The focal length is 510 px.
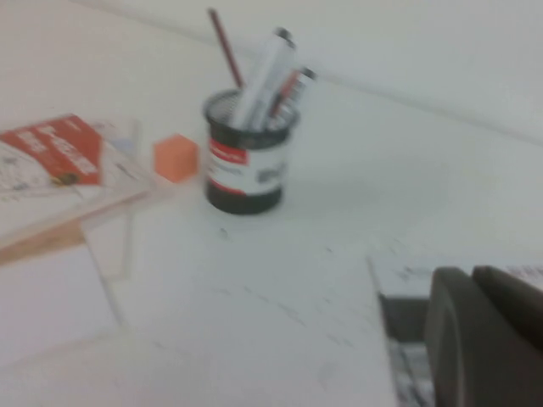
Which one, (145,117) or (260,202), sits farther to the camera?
(145,117)

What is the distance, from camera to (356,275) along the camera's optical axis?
18.20 inches

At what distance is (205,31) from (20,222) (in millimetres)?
527

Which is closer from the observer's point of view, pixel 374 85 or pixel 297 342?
pixel 297 342

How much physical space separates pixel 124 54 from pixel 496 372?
0.825 metres

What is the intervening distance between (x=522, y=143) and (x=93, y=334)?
0.578 m

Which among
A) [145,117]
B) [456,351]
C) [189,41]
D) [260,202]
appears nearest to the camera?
[456,351]

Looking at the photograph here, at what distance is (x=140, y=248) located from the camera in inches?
18.69

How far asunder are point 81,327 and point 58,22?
695mm

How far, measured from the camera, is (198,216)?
0.515 meters

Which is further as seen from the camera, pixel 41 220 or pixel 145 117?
pixel 145 117

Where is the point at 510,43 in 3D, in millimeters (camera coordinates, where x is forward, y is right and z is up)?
(651, 309, 209)

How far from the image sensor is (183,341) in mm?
394

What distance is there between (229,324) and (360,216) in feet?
0.643

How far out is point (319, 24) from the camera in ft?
2.529

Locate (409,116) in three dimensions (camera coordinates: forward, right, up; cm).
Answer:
(72.5, 20.4, 13.1)

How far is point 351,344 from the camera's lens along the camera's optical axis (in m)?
0.401

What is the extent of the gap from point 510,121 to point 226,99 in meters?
0.421

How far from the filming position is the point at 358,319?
0.422m

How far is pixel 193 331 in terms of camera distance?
0.402 meters

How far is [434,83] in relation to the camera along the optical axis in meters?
0.723

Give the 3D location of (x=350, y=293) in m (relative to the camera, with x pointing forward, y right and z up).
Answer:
(0.443, 0.074, -0.073)

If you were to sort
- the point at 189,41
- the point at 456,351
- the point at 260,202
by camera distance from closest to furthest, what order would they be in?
the point at 456,351 < the point at 260,202 < the point at 189,41
